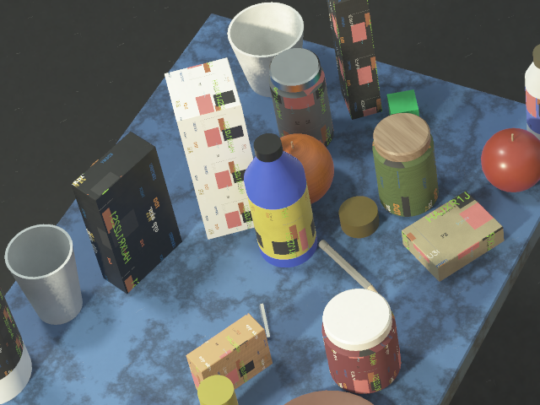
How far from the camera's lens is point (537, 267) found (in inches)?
106.99

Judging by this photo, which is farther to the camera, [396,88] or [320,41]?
[320,41]

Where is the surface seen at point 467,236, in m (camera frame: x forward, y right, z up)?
(1.965, 0.217, -0.038)

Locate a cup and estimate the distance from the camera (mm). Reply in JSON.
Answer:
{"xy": [46, 272], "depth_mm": 2008}

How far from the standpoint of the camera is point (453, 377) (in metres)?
1.884

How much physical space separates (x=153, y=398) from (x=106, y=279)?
17.5cm

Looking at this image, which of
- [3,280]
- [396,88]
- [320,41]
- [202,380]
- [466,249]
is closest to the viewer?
[202,380]

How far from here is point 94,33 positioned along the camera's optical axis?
317.6cm

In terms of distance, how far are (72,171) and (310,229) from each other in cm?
106.3

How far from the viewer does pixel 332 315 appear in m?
1.838

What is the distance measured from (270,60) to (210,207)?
21.2 cm

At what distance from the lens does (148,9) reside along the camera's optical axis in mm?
3196

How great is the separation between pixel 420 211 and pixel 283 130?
0.633 ft

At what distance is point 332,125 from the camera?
210.1 cm

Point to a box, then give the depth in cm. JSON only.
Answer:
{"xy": [213, 143], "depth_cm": 192.9}

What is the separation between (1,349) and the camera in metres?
1.884

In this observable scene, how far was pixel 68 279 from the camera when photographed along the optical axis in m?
1.945

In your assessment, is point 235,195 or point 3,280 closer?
point 235,195

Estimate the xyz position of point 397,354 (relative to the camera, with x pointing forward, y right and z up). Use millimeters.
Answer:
(1870, 134, -159)
